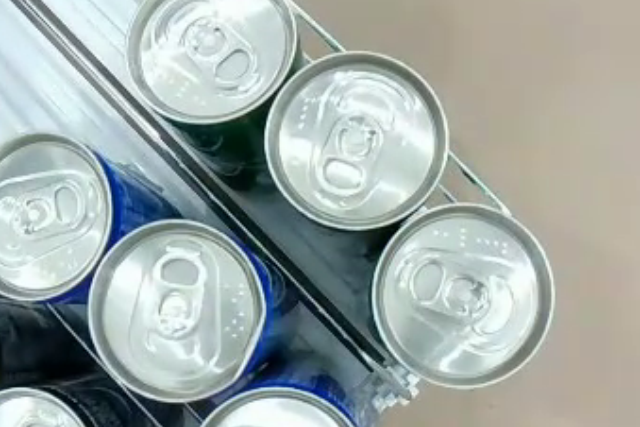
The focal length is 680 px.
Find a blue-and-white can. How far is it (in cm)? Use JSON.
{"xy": [187, 314], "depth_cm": 19.0}
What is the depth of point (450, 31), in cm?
32.8
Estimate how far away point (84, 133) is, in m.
0.33
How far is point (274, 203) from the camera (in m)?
0.32
